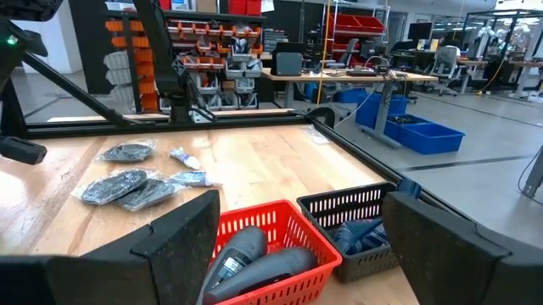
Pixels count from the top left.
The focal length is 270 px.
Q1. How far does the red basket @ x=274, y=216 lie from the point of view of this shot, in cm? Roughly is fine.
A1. Close to 33 cm.

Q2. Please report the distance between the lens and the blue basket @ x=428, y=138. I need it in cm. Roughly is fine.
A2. I'd estimate 276 cm.

